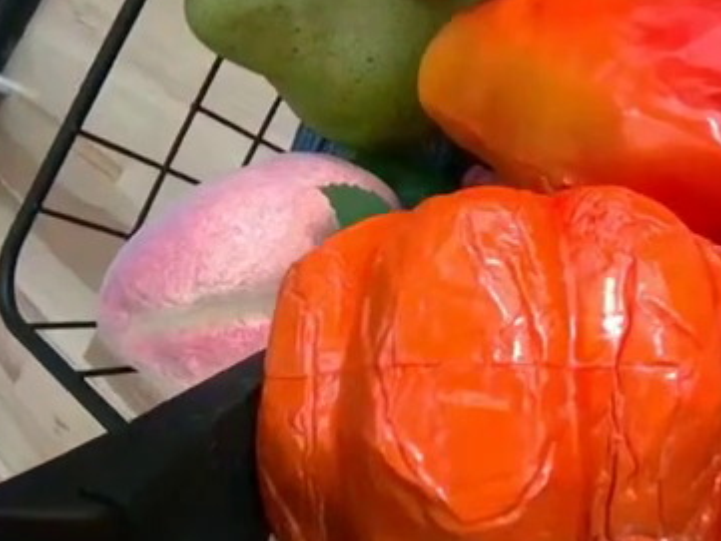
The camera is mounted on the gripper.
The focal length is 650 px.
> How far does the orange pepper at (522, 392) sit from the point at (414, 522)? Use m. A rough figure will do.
approx. 0.02 meters
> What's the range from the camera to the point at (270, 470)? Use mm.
approx. 84 millimeters
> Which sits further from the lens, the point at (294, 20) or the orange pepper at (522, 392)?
the point at (294, 20)
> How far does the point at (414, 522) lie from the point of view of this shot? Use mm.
approx. 70 millimeters
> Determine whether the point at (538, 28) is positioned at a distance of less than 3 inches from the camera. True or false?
false
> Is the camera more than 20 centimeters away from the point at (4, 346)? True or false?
true
